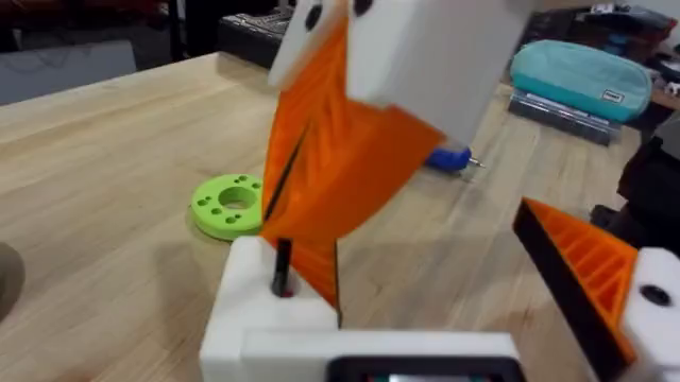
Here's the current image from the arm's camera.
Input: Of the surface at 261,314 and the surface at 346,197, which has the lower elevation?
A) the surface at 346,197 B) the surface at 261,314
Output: B) the surface at 261,314
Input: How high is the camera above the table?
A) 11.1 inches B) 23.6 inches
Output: A) 11.1 inches
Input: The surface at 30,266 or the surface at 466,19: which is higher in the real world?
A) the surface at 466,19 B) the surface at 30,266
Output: A) the surface at 466,19
